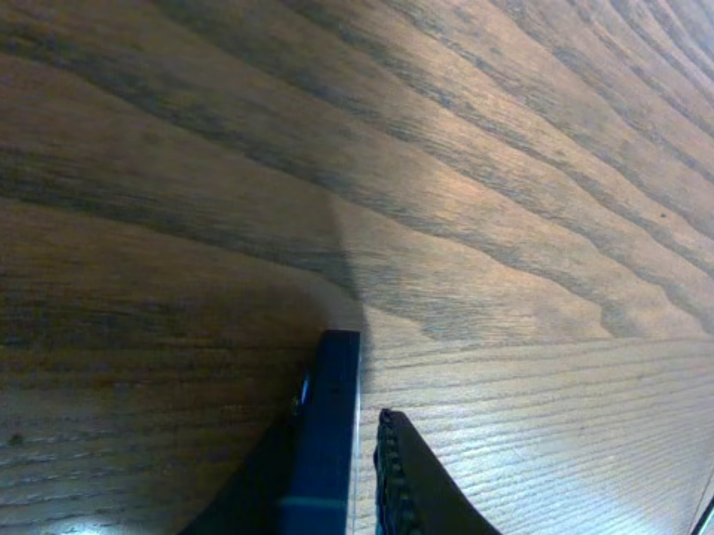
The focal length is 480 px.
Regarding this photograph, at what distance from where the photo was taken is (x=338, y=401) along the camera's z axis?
0.077 meters

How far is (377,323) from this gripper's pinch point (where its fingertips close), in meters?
0.025

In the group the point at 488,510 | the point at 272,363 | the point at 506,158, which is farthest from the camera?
the point at 488,510

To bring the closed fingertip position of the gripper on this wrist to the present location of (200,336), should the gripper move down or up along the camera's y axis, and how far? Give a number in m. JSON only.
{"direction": "up", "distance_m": 0.022}

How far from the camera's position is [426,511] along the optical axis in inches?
2.40

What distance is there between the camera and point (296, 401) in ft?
0.310

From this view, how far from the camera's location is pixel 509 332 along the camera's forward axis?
132 millimetres

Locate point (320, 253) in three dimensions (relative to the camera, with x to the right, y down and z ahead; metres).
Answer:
(-0.007, -0.003, 0.090)

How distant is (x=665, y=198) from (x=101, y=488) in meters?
0.178

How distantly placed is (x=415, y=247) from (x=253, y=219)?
0.124 feet

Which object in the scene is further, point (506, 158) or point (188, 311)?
point (506, 158)

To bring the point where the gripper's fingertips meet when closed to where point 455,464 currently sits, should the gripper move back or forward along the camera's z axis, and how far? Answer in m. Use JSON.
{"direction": "forward", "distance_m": 0.040}

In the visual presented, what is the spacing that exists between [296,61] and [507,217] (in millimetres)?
65

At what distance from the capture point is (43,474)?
0.071m

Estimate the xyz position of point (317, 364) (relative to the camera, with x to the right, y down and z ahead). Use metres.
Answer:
(-0.007, 0.018, 0.088)

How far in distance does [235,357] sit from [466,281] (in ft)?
0.190

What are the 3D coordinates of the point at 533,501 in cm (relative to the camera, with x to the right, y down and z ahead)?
(6.2, 8.2, 17.0)

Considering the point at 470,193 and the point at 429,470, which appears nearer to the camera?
the point at 429,470

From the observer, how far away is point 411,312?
0.354 feet

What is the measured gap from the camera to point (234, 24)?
0.070 metres

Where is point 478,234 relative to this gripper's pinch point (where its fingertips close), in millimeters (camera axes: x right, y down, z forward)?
(32, -42, 18)

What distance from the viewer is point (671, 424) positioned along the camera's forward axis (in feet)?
0.761

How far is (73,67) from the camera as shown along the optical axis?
0.060 meters

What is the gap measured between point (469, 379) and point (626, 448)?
4.98 inches

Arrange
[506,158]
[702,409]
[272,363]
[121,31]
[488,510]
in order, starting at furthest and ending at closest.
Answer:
[702,409], [488,510], [506,158], [272,363], [121,31]

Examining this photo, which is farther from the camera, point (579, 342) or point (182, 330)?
point (579, 342)

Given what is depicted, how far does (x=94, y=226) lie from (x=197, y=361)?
1.10 inches
